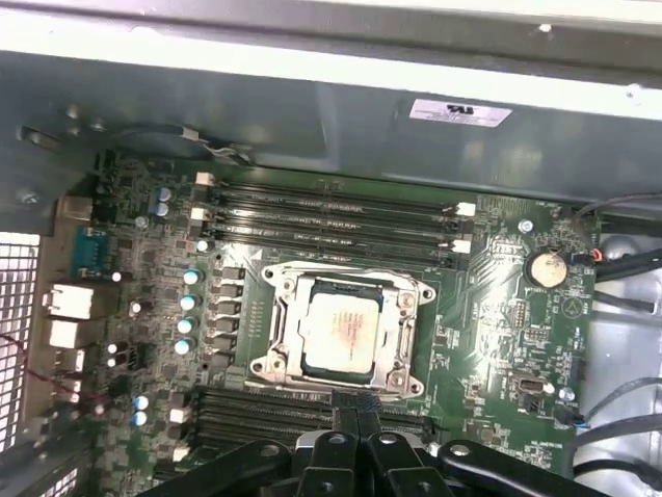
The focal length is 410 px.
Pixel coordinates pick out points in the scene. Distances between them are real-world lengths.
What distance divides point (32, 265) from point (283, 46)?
7.59 inches

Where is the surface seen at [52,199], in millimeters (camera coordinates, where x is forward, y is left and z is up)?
(200, 137, 24)

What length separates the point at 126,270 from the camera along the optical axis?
25.2cm

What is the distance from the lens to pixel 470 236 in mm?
231

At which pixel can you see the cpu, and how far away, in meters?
(341,327), 0.238 meters

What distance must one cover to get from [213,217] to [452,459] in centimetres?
18.4

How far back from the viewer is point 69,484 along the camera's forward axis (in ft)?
0.755

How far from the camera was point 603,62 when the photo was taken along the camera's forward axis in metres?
0.094

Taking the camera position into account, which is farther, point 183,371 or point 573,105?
point 183,371

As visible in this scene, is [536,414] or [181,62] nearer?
[181,62]

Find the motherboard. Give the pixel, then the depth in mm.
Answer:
[498, 343], 242 mm

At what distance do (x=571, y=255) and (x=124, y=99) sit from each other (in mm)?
246

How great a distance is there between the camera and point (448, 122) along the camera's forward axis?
14.4cm

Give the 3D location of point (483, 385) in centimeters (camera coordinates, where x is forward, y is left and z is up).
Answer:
(24.2, -9.0, -8.1)

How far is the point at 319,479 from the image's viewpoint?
88 millimetres

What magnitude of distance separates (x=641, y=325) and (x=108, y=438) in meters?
0.337

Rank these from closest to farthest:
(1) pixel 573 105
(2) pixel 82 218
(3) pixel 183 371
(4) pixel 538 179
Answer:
1. (1) pixel 573 105
2. (4) pixel 538 179
3. (2) pixel 82 218
4. (3) pixel 183 371

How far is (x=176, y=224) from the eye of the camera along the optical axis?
0.252 meters

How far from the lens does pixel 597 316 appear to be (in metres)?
0.254
